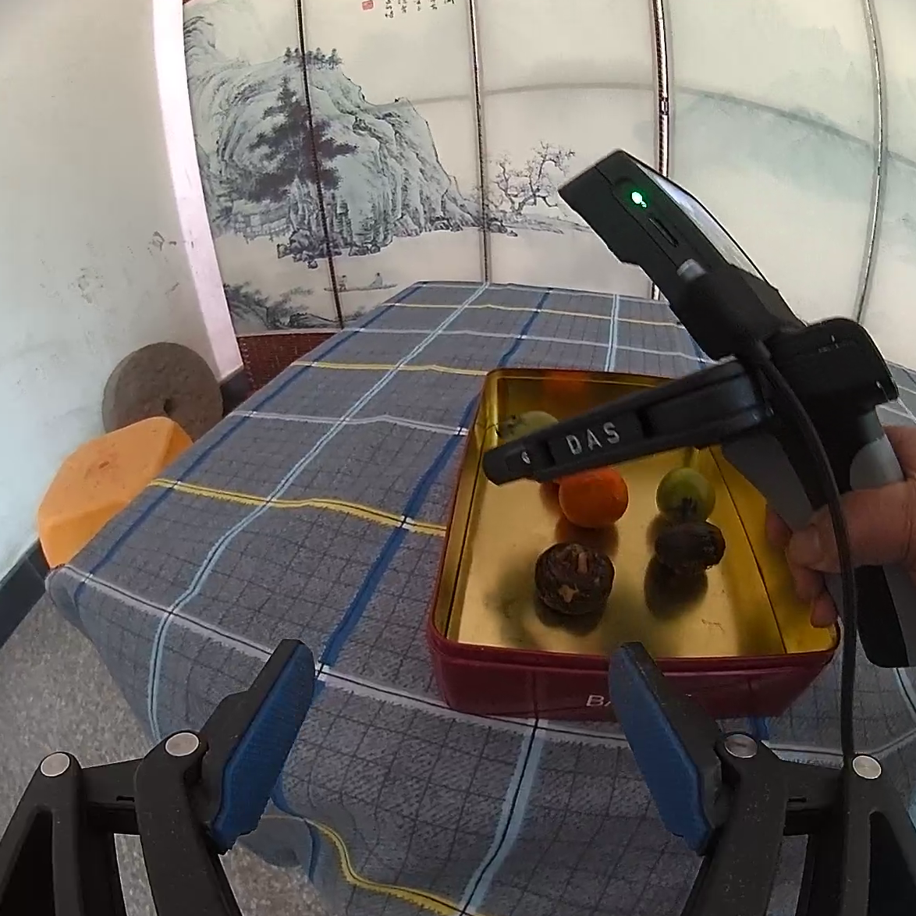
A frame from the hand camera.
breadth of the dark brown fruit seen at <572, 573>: 3.9 cm
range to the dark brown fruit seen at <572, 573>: 22.3 cm
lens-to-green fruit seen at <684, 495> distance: 25.3 cm
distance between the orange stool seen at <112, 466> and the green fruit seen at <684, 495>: 86.2 cm
